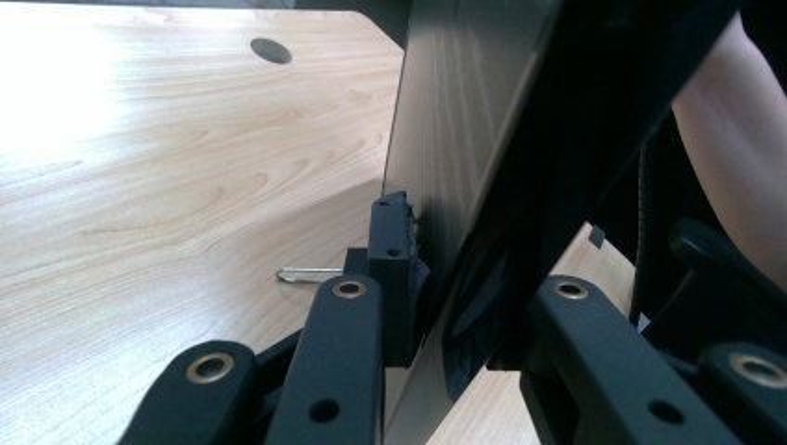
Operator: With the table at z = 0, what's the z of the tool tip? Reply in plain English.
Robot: The tips are 18.9 cm up.
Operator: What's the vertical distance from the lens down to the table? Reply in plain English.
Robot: The camera is at 26.1 cm.
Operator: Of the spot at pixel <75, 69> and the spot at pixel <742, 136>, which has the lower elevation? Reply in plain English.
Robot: The spot at pixel <75, 69> is lower.
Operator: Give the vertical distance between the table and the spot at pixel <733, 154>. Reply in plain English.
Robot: Its height is 19.6 cm.
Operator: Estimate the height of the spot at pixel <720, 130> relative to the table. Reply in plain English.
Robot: It's 20.4 cm up.
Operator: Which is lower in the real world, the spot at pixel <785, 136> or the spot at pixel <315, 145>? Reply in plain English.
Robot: It's the spot at pixel <315, 145>.
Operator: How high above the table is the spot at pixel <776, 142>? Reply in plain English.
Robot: Its height is 21.9 cm.
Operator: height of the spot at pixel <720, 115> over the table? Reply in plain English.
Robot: Its height is 21.3 cm.
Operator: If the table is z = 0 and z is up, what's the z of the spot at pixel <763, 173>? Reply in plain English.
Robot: It's 19.8 cm up.
